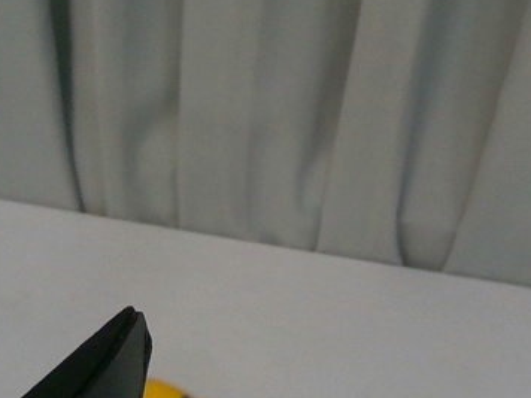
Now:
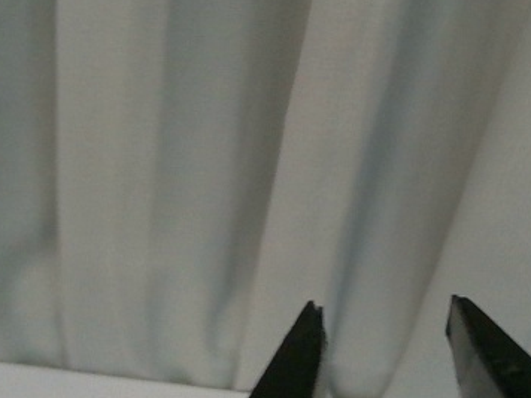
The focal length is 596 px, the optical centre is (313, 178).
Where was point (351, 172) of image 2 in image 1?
[417, 21]
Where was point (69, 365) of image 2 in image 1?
[179, 225]
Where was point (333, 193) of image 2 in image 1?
[402, 42]
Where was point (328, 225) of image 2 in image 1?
[398, 74]
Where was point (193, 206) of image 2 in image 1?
[288, 65]
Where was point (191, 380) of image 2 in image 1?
[279, 241]
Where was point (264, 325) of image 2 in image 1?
[343, 180]
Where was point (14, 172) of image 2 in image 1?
[149, 40]
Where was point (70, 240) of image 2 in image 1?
[190, 98]
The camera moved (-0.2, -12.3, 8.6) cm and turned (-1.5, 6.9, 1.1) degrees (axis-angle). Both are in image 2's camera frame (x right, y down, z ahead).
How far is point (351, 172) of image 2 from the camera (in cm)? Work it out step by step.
Same point in image 1: (417, 21)
Lens distortion: small
With the camera's turn undone = (417, 21) rotated by (1.5, -6.9, -1.1) degrees = (342, 5)
Disparity in y = 5 - 172 = -167 px
Pixels from centre = 5 - 178 = -173 px
Depth = (focal length × move down - pixels from centre × move ahead) / disparity = (596 × (-12.3) - (-173) × 8.6) / (-167) = (-7330.8 - (-1487.8)) / (-167) = -5843 / (-167) = 35.0 cm
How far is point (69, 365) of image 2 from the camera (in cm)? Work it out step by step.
Same point in image 1: (179, 225)
Lens distortion: small
With the camera's turn undone = (179, 225) rotated by (1.5, -6.9, -1.1) degrees = (102, 214)
Disparity in y = 214 - 365 = -151 px
Pixels from centre = 214 - 178 = 36 px
Depth = (focal length × move down - pixels from centre × move ahead) / disparity = (596 × (-12.3) - 36 × 8.6) / (-151) = (-7330.8 - 309.6) / (-151) = -7640.4 / (-151) = 50.6 cm
